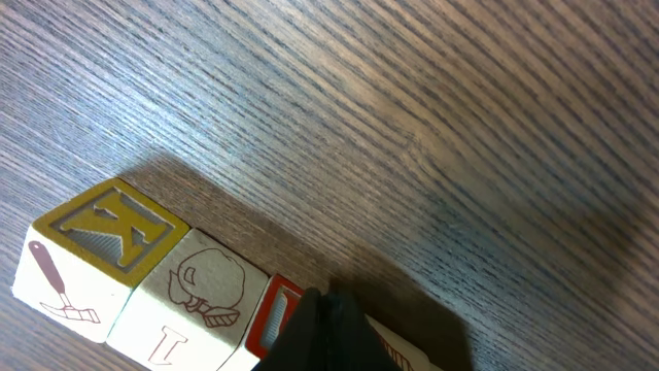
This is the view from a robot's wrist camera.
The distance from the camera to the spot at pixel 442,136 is 85 mm.
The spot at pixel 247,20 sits 80 mm from the camera.
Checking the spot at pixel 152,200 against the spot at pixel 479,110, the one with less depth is the spot at pixel 479,110.
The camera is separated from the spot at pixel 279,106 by 88 mm.
